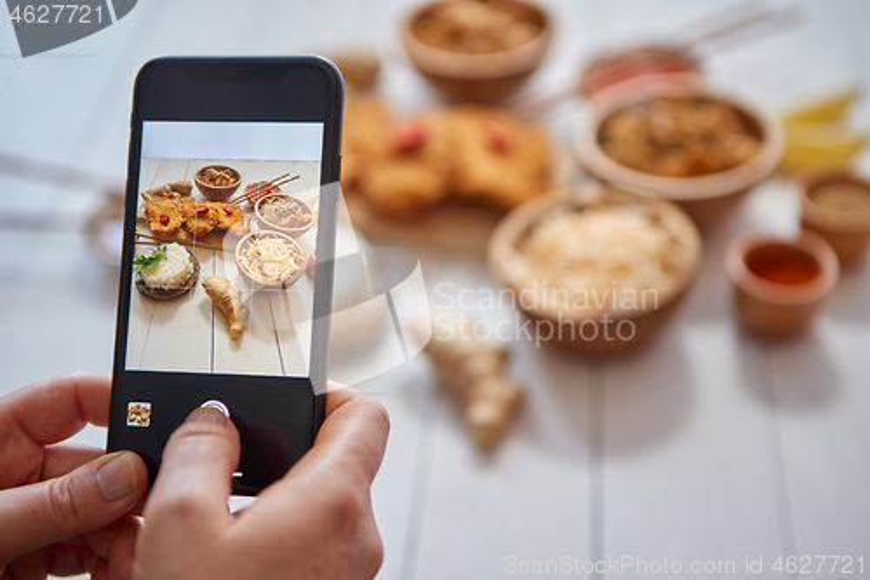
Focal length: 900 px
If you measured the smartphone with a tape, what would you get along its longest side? About 6.4 in
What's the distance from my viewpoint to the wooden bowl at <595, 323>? About 20.1 in
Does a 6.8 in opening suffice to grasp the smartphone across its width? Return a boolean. True
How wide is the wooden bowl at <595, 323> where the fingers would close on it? About 4.6 in
